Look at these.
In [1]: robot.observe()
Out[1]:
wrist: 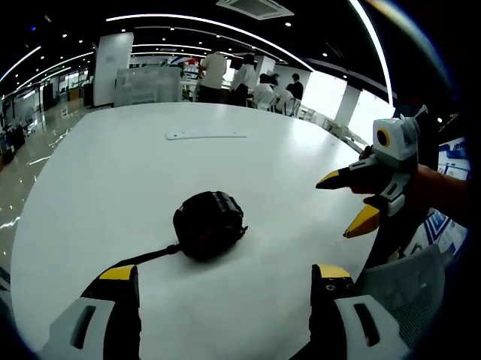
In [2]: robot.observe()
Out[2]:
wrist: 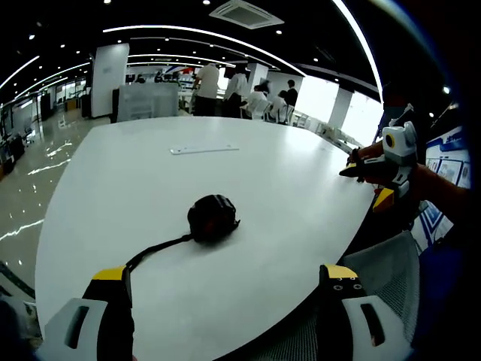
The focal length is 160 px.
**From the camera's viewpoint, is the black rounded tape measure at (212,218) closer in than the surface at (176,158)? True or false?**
True

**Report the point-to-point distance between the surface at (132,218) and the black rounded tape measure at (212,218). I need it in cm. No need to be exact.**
About 18 centimetres

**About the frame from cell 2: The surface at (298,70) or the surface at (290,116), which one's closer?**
The surface at (290,116)

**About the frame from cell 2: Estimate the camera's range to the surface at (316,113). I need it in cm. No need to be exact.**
About 458 centimetres

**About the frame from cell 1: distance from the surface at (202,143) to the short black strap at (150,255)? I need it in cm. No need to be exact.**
About 36 centimetres

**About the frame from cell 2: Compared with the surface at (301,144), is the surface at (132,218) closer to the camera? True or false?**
True

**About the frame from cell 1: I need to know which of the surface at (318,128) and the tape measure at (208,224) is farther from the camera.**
The surface at (318,128)

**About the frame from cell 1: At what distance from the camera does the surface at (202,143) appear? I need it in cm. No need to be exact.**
About 46 centimetres

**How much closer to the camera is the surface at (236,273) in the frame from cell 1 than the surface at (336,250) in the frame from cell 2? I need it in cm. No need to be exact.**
13 centimetres

